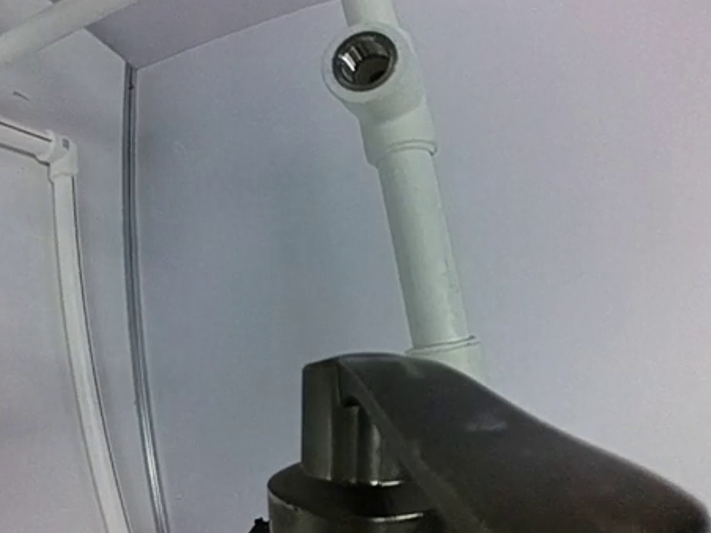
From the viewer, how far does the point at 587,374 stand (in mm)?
526

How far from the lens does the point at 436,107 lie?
2.029 ft

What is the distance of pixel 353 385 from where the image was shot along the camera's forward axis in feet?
0.225

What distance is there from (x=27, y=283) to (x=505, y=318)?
0.488m

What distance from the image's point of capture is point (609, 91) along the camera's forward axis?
570mm

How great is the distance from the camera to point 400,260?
23.9 centimetres

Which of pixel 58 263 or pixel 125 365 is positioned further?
pixel 125 365

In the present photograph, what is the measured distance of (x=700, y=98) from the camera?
0.541 m

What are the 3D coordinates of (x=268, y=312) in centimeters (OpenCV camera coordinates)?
(-10.2, 5.3, 62.7)

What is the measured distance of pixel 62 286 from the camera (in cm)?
50.6

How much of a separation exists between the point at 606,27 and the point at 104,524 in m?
0.811

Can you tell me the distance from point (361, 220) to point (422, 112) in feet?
1.247

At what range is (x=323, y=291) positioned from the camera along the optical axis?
2.017 feet

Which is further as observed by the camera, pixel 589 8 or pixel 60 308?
pixel 589 8

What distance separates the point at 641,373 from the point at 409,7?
0.526m

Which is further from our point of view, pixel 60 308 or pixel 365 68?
pixel 60 308

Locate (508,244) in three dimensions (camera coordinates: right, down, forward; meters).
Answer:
(0.166, -0.024, 0.571)

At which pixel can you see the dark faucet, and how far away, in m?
[496, 502], 0.040 m
